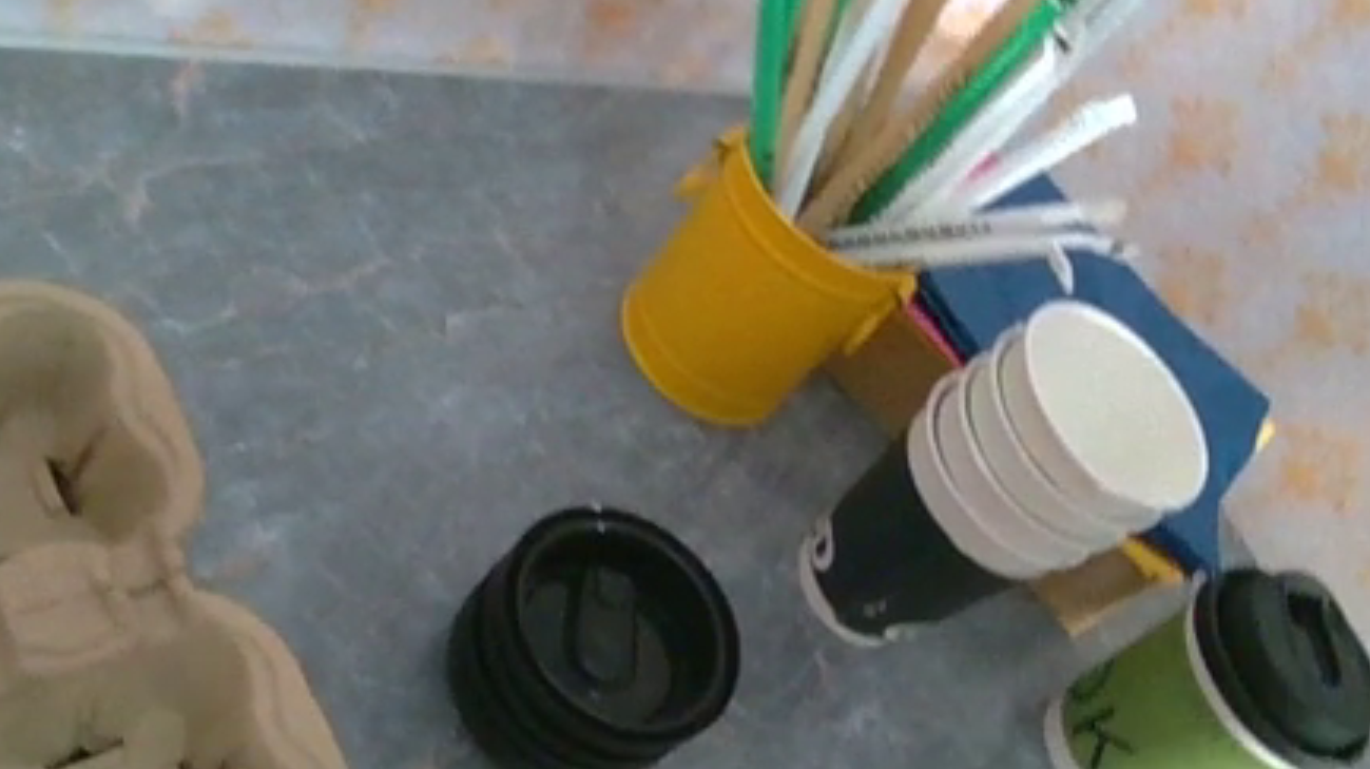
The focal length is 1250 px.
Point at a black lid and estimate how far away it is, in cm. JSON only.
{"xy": [1286, 666], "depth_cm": 48.6}
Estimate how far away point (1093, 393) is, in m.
0.45
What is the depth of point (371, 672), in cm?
44.2
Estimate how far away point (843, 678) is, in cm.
54.2
